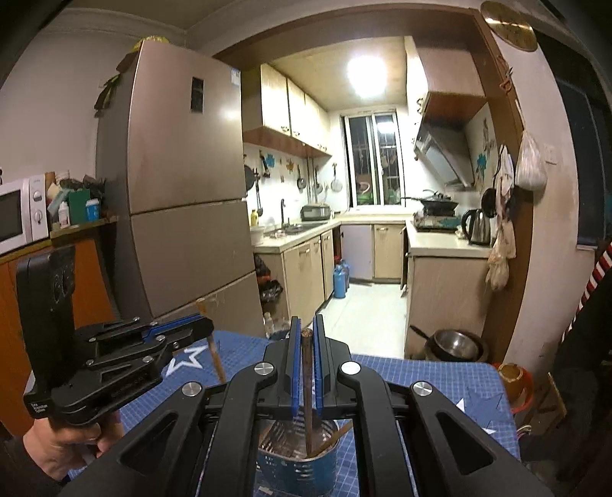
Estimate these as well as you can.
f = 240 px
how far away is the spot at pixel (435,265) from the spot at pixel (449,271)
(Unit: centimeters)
8.7

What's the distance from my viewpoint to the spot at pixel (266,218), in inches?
88.8

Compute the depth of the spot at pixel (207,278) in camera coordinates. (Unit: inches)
33.7

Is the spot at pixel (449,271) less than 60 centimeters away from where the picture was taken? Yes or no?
no

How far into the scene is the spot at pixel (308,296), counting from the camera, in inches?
75.6

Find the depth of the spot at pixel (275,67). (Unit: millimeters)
1557

